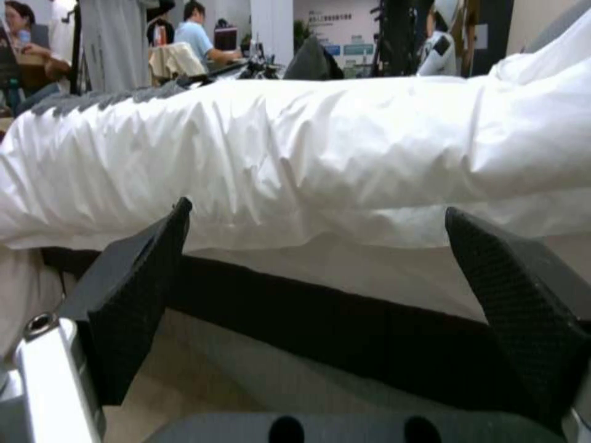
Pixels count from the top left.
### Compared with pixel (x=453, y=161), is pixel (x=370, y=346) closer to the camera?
No

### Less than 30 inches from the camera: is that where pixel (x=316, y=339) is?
Yes

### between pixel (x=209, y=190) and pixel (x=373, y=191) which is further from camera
Pixel (x=209, y=190)

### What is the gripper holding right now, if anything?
The gripper isn't holding anything; its jaws are open and empty.

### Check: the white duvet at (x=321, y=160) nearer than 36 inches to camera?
Yes

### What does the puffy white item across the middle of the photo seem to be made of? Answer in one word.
Fabric

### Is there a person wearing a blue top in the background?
Yes, near the top left.

